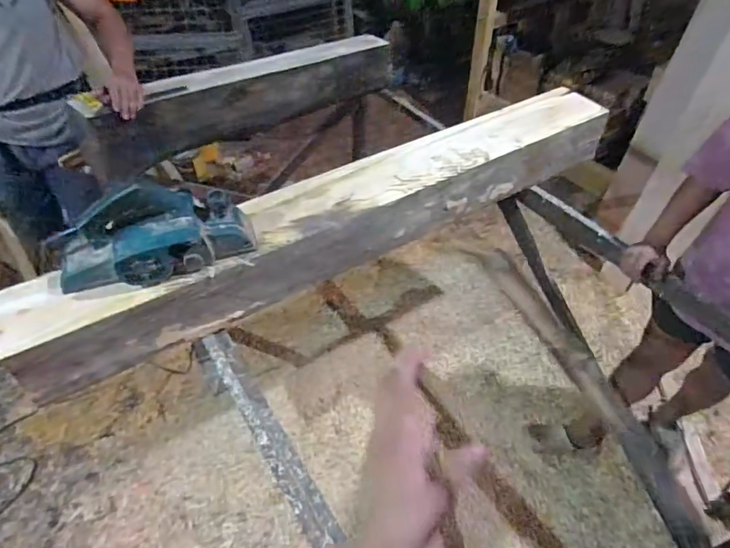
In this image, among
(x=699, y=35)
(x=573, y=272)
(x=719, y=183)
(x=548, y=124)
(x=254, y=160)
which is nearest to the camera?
(x=719, y=183)

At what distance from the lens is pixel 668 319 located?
1.28 meters

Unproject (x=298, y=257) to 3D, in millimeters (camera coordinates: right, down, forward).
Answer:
(-134, -34, 971)

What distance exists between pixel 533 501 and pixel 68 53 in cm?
183.4

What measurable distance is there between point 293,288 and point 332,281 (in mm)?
976

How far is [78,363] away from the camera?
2.685ft

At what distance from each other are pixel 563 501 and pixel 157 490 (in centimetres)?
126.3

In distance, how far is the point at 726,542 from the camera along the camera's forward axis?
4.529 ft

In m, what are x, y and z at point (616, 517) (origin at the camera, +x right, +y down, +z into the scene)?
(0.762, 0.738, 1.443)

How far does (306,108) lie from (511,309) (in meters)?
1.09

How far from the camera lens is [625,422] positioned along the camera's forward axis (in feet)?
4.82

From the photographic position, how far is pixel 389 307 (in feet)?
6.16

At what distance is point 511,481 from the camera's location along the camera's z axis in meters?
1.48

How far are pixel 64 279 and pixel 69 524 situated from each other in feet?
3.30

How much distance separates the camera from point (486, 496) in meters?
1.46

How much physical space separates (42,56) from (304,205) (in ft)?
2.90

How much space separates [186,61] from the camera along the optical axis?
252.0 centimetres

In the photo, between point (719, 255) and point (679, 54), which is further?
point (679, 54)

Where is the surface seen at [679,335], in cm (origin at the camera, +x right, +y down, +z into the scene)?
(84.9, 16.4, 127.6)

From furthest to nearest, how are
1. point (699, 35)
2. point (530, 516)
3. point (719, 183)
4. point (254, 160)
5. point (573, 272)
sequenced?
point (254, 160), point (573, 272), point (699, 35), point (530, 516), point (719, 183)

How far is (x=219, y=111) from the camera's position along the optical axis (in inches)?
54.45

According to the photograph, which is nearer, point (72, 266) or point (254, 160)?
point (72, 266)

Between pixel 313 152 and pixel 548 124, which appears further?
pixel 313 152
